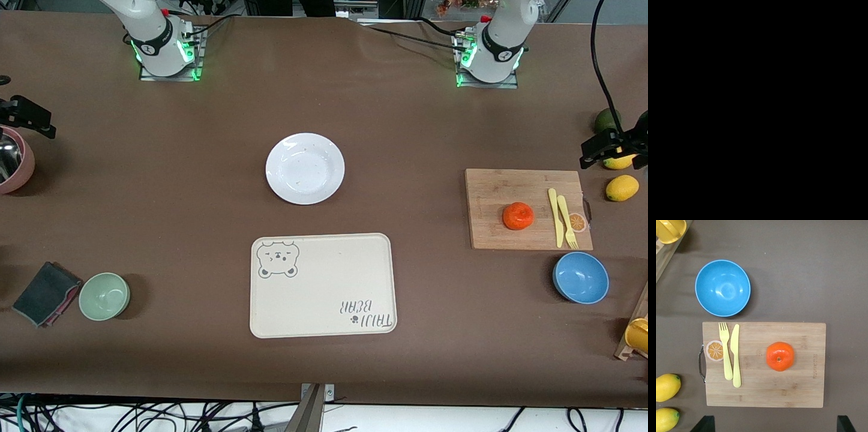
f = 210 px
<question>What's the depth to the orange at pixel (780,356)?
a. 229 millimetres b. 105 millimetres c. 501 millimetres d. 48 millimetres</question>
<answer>c.</answer>
